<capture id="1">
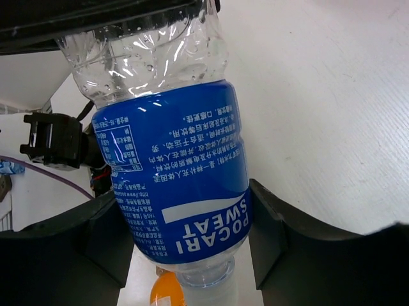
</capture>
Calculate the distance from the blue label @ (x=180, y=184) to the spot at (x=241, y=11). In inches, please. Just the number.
15.3
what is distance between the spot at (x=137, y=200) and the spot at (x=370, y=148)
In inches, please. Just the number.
10.4
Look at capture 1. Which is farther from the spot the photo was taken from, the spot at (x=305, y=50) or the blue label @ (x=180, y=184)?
spot at (x=305, y=50)
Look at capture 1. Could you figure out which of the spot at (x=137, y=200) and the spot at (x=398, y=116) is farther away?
spot at (x=398, y=116)
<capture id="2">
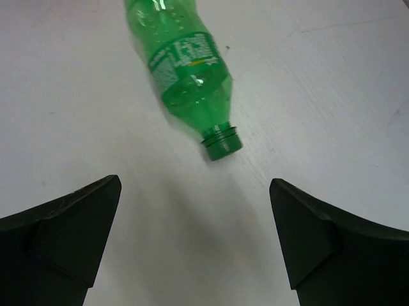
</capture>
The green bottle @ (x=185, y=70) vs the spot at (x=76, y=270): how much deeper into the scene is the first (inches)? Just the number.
3.2
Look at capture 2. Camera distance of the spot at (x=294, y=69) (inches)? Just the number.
9.4
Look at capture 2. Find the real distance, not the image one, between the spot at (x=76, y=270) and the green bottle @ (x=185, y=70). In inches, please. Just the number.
5.6
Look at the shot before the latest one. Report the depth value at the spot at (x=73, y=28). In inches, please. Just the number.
3.5
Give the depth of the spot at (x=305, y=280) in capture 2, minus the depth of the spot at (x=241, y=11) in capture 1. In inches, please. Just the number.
-11.5
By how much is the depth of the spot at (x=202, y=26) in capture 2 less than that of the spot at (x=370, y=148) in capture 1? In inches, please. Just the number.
2.6
